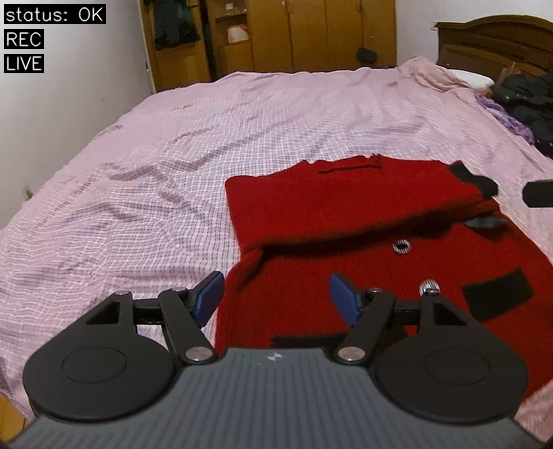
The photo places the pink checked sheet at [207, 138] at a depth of 24 inches.
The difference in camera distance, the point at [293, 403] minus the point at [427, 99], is -28 inches.
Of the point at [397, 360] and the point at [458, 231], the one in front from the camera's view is the point at [397, 360].
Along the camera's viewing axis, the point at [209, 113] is 31 inches out.
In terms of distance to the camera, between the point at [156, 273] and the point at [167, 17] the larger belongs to the point at [167, 17].
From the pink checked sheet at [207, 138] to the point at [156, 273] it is 16 inches.
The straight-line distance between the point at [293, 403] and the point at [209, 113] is 34 inches.
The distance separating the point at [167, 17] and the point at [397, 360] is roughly 134 inches.
